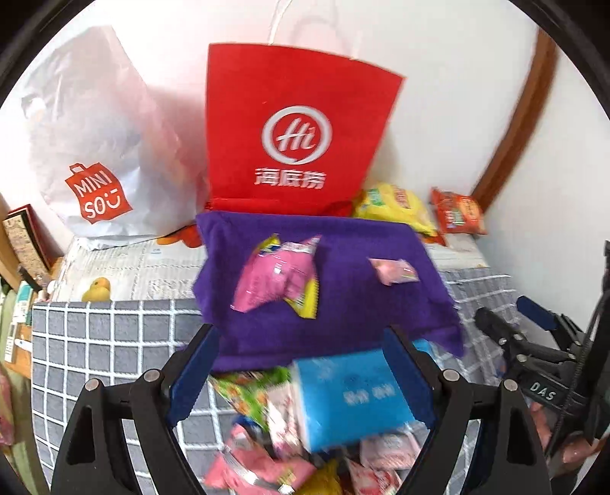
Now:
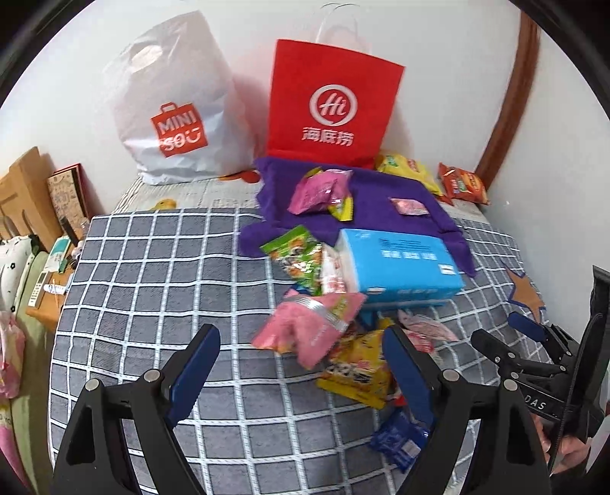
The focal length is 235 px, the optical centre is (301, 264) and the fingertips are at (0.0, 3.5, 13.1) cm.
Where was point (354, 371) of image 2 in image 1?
out of view
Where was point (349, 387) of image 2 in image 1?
out of view
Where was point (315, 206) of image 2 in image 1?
[266, 302]
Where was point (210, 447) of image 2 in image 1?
out of view
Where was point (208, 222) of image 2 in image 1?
[142, 324]
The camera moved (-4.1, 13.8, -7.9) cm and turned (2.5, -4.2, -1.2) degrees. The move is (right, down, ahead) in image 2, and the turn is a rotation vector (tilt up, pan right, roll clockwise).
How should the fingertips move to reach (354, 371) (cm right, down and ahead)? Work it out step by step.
Same point in image 1: out of view, so can't triangulate
Depth: about 18.8 cm
Right of the camera: about 4.7 cm
Down from the camera: about 9.4 cm
Offset = (right, down, depth) - fingertips = (4.7, 9.4, 18.8) - (0.0, 3.5, 13.1) = (4.7, 5.9, 5.7) cm
Between the fingers? no
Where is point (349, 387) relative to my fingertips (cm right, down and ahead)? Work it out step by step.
Same point in image 1: out of view, so can't triangulate
Depth: about 19.5 cm
Right of the camera: about 4.5 cm
Down from the camera: about 11.5 cm
Offset = (right, down, depth) - fingertips = (4.5, 11.5, 19.5) - (0.0, 3.5, 13.1) = (4.5, 8.0, 6.4) cm
Between the fingers? no
